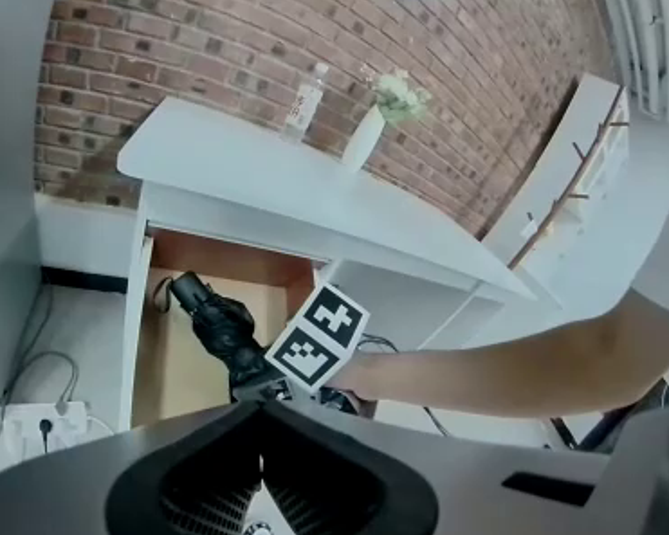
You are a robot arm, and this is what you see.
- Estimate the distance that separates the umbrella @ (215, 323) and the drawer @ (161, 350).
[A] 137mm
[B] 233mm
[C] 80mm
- A
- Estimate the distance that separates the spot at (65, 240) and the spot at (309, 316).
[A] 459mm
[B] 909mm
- B
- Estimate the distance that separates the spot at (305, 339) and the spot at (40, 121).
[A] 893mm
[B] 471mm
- A
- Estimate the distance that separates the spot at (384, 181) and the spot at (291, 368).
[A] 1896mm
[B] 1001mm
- B
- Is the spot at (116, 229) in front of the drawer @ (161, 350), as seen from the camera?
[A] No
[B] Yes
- A
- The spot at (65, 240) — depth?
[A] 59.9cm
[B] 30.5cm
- A
